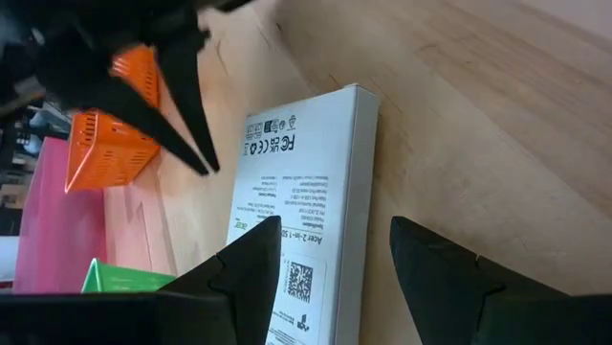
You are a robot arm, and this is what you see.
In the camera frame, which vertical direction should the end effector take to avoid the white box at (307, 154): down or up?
down
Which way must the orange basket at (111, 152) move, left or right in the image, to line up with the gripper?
right
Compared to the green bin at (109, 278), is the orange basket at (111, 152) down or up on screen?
up
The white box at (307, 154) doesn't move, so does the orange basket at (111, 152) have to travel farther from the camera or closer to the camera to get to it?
closer
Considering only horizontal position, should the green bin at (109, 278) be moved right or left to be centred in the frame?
right
